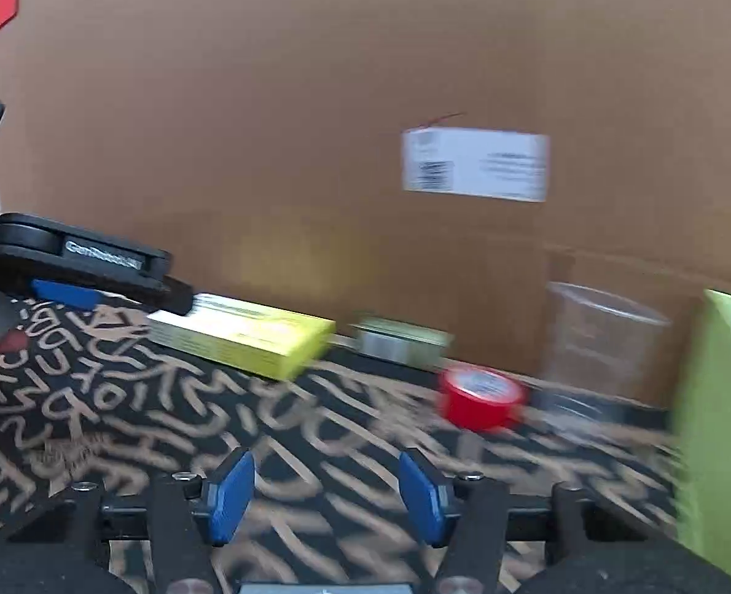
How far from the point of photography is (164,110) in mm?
317

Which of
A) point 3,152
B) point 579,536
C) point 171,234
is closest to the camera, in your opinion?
point 579,536

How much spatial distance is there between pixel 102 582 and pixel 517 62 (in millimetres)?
275

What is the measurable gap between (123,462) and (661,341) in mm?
326

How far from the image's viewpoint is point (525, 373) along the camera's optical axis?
29.5cm

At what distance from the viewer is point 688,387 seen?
0.23 m

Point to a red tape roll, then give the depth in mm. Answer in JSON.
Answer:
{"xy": [480, 398], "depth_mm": 234}

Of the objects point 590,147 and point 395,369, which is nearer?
point 590,147

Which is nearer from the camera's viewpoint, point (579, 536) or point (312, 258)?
point (579, 536)

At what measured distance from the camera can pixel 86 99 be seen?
34.1 cm

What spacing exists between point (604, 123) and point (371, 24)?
145 millimetres

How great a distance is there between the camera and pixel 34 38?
33.5 cm

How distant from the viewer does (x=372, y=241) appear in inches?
11.83

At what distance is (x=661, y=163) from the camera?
213 mm

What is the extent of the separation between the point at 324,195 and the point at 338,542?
21.4 centimetres

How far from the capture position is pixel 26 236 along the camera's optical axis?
146 millimetres

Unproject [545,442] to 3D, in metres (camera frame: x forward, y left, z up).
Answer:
(0.228, -0.100, -0.077)

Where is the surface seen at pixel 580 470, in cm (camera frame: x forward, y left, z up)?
(20.7, -11.4, -8.6)
